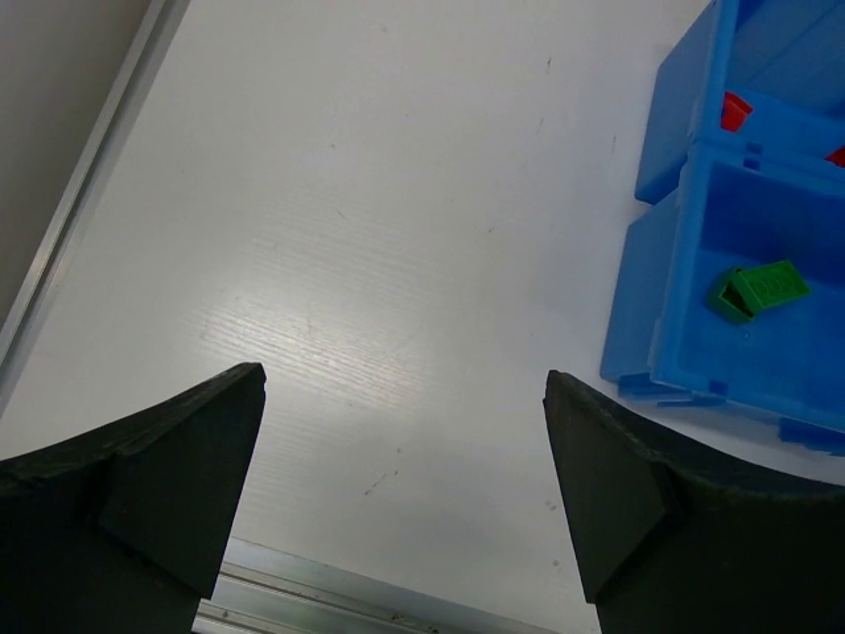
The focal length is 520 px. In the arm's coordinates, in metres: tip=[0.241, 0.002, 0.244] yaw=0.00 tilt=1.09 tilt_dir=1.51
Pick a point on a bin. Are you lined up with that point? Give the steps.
Bin: at (660, 264)
Going straight down, the gripper lands at: (377, 410)
Error right in the picture ≈ 0.176 m
Error up in the picture ≈ 0.091 m
Picture right, in the arm's axes = (cos(yaw), sin(yaw)) = (cos(0.00), sin(0.00)) = (1.000, 0.000)
Picture up, in the arm's axes = (-sin(yaw), cos(yaw)) = (0.000, 1.000)
Move = error right × picture right + error up × picture up = 0.176 × (1.000, 0.000) + 0.091 × (0.000, 1.000) = (0.176, 0.091) m
New position = tip + move = (0.241, 0.002) + (0.176, 0.091) = (0.417, 0.093) m
Length of the move = √(0.176² + 0.091²) = 0.198 m
Lined up (within 0.02 m)? 0.198 ≥ 0.02, so no
